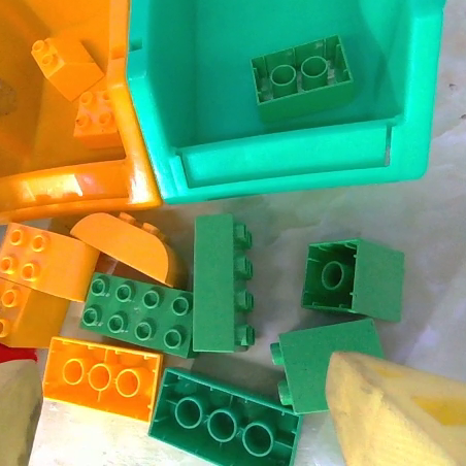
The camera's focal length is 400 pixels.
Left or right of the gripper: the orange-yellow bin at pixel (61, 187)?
left
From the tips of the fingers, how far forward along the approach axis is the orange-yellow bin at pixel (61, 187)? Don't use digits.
one hundred thirty-eight millimetres
